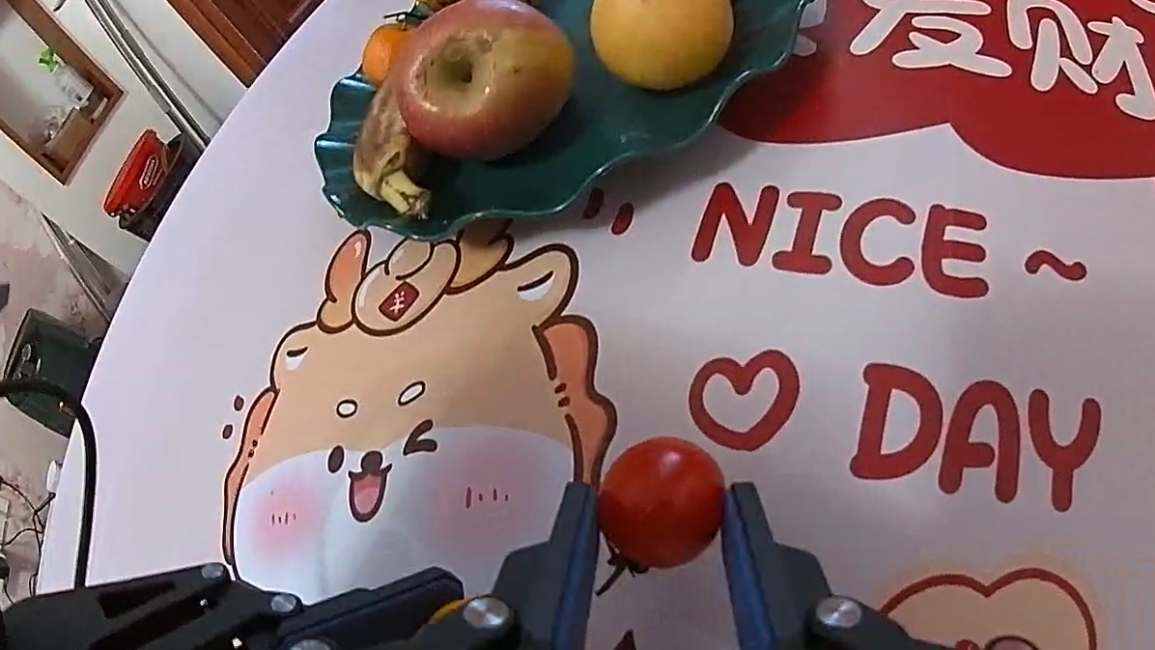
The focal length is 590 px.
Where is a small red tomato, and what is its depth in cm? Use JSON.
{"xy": [662, 500], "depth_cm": 11.2}
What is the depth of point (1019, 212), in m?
0.160
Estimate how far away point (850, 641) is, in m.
0.072
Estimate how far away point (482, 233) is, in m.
0.216
